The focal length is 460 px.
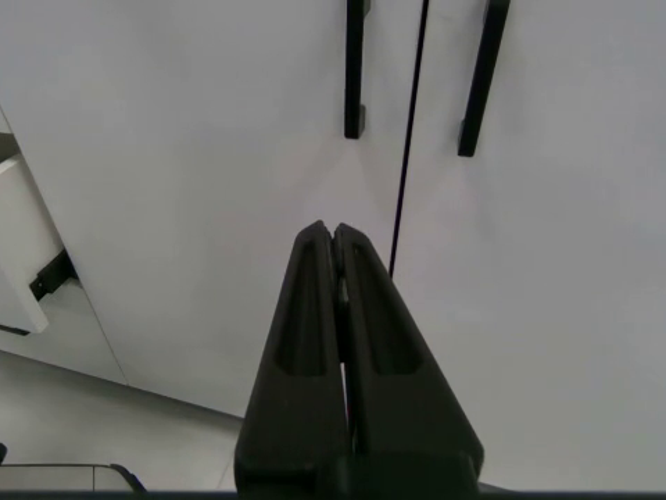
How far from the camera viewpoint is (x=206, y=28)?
322mm

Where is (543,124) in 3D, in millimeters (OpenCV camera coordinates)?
(136, -81, 304)

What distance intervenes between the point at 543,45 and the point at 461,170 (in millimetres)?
93

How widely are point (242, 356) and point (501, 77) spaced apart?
0.426 metres

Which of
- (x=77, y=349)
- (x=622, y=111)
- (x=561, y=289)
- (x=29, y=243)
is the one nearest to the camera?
(x=622, y=111)

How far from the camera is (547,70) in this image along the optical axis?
284mm

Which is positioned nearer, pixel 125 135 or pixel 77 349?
pixel 125 135

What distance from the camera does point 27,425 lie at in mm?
737

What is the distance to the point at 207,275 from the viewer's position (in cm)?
48.6

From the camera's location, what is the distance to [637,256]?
1.144 ft

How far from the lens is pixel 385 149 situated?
34.6 centimetres

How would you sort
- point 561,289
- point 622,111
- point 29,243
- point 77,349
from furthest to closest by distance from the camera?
point 77,349 → point 29,243 → point 561,289 → point 622,111

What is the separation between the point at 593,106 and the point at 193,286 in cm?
40.2

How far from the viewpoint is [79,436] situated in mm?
723

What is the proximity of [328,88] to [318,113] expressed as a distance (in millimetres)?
21

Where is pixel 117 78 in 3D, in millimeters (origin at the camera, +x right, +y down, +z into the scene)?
(-178, -141, 362)

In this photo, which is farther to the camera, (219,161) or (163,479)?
(163,479)

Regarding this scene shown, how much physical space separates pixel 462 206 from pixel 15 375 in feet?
2.855

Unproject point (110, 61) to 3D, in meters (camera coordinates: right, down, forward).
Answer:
(-0.180, -0.152, 0.355)

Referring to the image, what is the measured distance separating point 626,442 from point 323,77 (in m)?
0.462

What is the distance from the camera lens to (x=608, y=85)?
28.3cm

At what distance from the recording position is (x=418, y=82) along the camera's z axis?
31.3cm

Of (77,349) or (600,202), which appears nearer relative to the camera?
(600,202)
